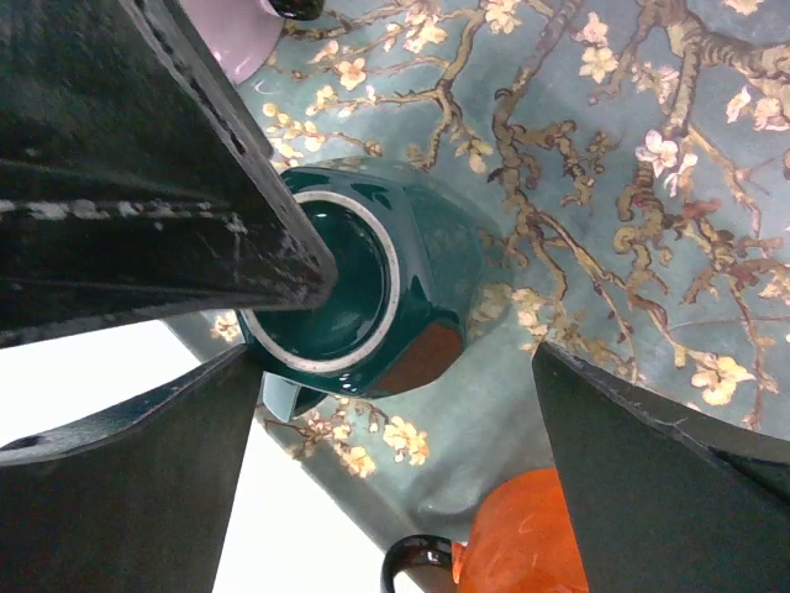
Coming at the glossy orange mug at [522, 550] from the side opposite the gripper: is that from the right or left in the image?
right
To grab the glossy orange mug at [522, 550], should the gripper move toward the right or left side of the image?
right
